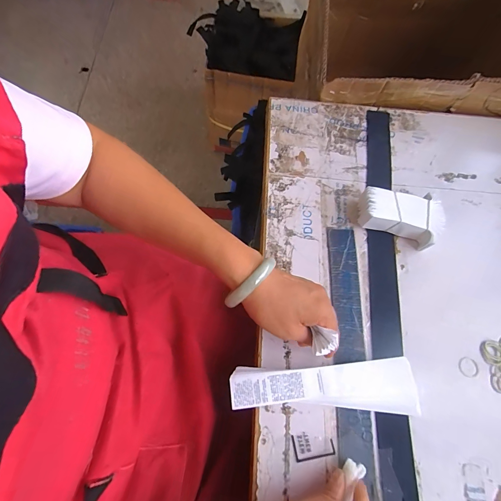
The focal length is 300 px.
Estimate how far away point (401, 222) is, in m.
0.40
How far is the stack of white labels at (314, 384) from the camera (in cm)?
33.9
